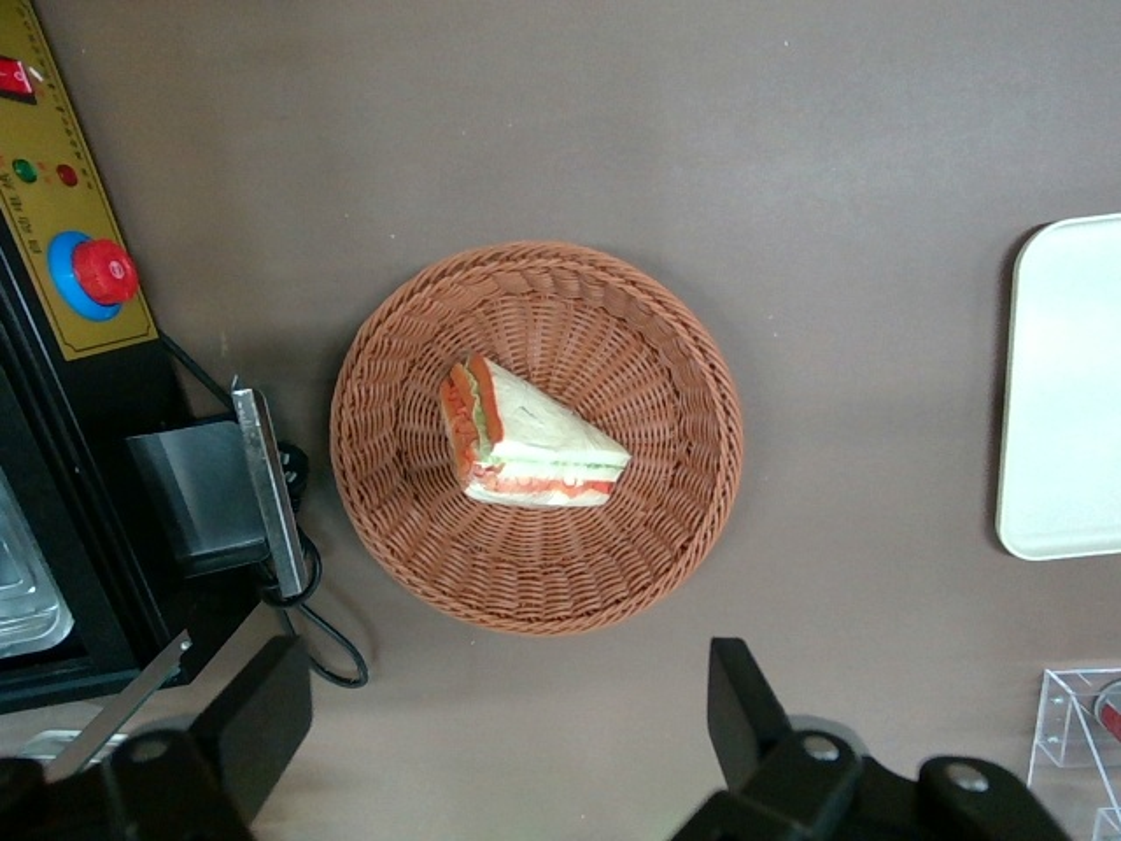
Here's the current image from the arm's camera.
Would a positive result for the width of the woven basket at x=563, y=314 minus the width of the sandwich indicate a calculation mistake?
A) yes B) no
B) no

Suppose a drawer is sized exactly for the woven basket at x=563, y=314. Could the sandwich go in it?
A) yes B) no
A) yes

